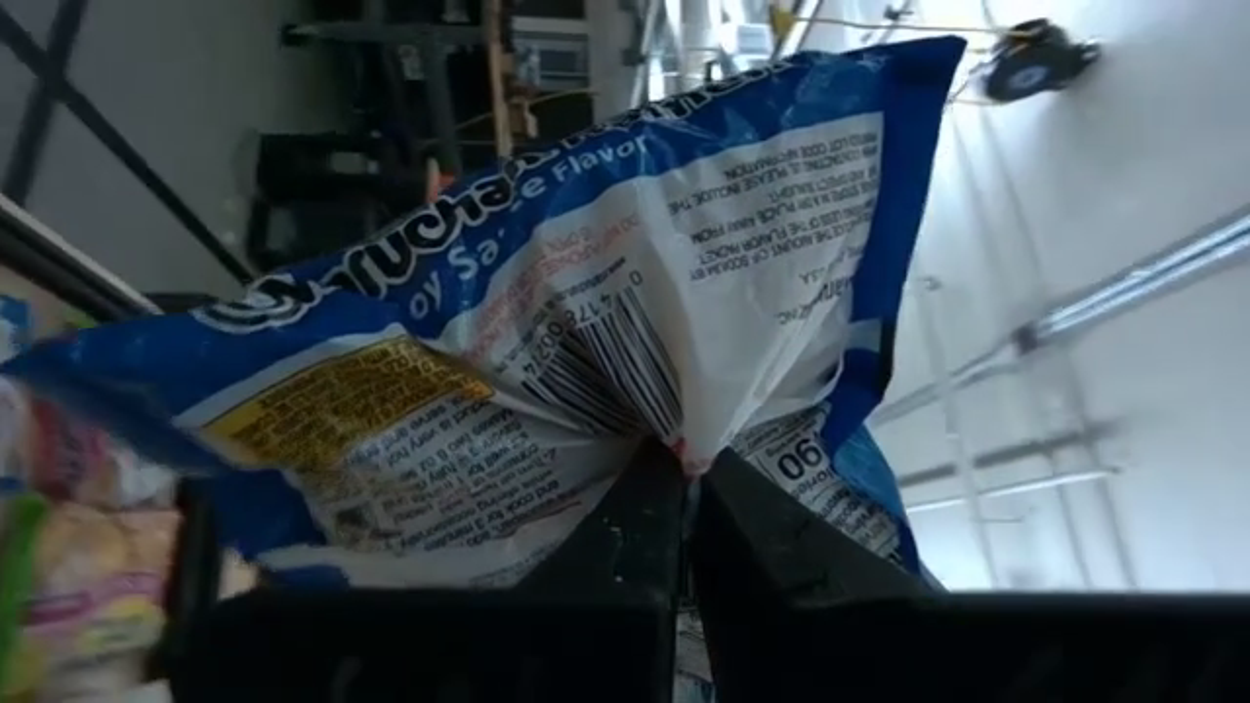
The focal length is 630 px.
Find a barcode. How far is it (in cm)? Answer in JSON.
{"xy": [606, 379], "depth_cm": 10.3}
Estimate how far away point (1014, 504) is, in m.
2.378
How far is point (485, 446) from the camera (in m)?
0.103
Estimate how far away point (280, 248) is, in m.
2.647
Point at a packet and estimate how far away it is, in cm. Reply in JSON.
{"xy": [635, 289], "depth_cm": 10.2}
